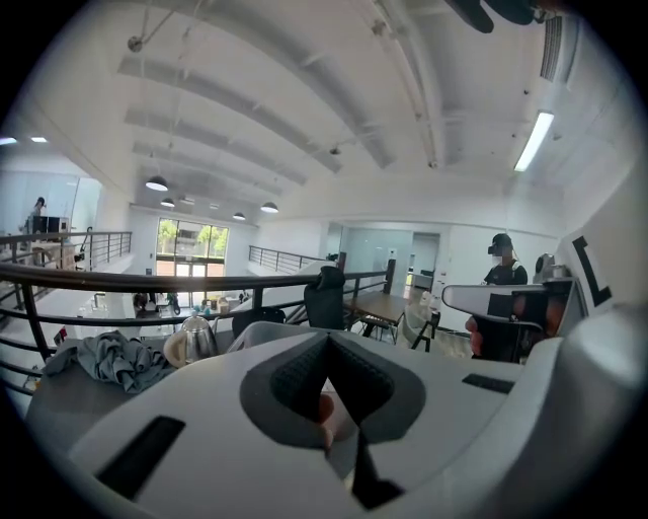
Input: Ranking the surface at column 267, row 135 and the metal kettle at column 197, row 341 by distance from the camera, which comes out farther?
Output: The surface at column 267, row 135.
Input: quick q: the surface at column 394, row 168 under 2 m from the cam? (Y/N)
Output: N.
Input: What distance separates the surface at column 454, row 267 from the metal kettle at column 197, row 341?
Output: Approx. 4.3 m.
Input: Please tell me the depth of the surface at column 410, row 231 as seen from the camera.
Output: Approx. 4.5 m.
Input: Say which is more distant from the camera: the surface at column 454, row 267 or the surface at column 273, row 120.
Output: The surface at column 454, row 267.
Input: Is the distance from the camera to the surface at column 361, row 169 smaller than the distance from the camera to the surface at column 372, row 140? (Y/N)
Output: N.
